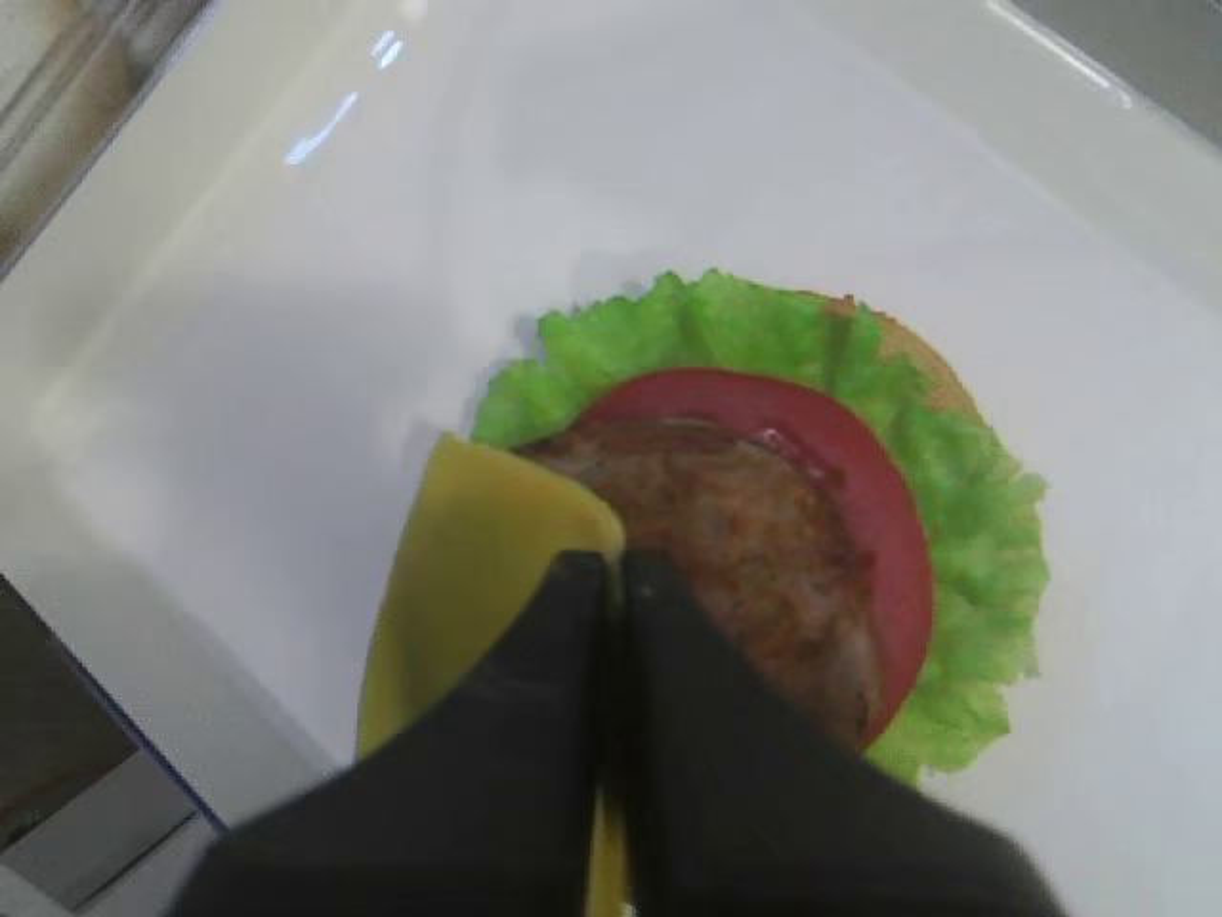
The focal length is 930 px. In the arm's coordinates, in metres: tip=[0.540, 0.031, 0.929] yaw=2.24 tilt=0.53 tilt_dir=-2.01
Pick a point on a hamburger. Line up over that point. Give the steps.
Hamburger: pixel (766, 514)
Where the gripper would land: (708, 578)
Offset right in the picture ≈ 0.016 m
Offset up in the picture ≈ 0.014 m
Picture right, in the arm's axes = (cos(yaw), sin(yaw)) = (cos(2.24), sin(2.24)) = (-0.620, 0.784)
Picture up, in the arm's axes = (-sin(yaw), cos(yaw)) = (-0.784, -0.620)
Move = offset right * picture right + offset up * picture up = 0.016 * (-0.620, 0.784) + 0.014 * (-0.784, -0.620) = (-0.021, 0.004) m
New position = tip + move = (0.540, 0.031) + (-0.021, 0.004) = (0.519, 0.035) m
Length of the move = sqrt((-0.021)^2 + 0.004^2) = 0.021 m
Lined up already (within 0.02 m)? 0.021 >= 0.02, so no
